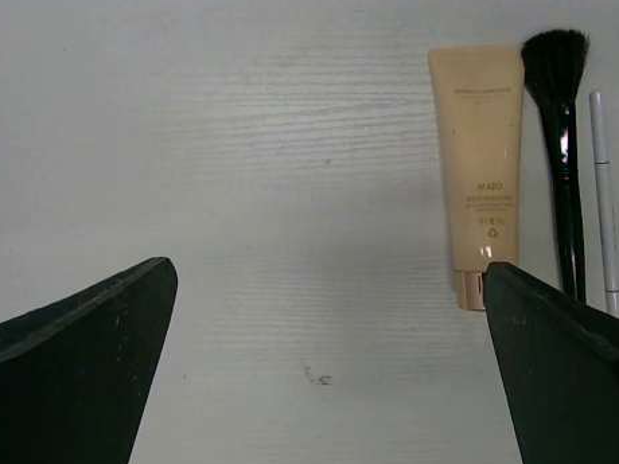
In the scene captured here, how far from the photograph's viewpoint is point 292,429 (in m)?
0.323

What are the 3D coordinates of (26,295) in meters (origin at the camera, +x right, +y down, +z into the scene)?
(-0.171, 0.038, 0.331)

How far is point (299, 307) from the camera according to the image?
1.027 feet

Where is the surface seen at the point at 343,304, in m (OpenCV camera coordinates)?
(0.021, 0.042, 0.310)

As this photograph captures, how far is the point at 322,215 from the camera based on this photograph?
1.000ft

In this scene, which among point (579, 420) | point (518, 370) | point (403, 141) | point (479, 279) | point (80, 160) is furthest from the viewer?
point (80, 160)

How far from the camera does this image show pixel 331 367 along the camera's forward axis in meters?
0.315

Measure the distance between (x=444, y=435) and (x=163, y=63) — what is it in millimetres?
273

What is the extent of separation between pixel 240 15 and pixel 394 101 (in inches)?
3.95

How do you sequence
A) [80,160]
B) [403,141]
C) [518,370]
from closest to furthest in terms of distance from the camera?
[518,370] < [403,141] < [80,160]

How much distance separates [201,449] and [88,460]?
0.242 m

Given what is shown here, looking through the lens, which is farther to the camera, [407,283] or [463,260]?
[407,283]

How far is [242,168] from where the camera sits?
0.307 meters

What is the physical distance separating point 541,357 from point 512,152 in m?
0.190

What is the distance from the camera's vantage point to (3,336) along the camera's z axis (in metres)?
0.093

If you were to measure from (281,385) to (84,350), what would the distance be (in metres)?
0.228

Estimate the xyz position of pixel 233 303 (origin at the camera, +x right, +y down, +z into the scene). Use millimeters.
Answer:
(-44, 42, 317)

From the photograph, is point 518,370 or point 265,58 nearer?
point 518,370

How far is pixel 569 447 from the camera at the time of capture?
0.092 meters

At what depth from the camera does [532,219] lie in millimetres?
291

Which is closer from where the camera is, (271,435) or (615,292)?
(615,292)

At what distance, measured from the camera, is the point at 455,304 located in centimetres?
30.2

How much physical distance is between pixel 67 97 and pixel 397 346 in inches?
9.52
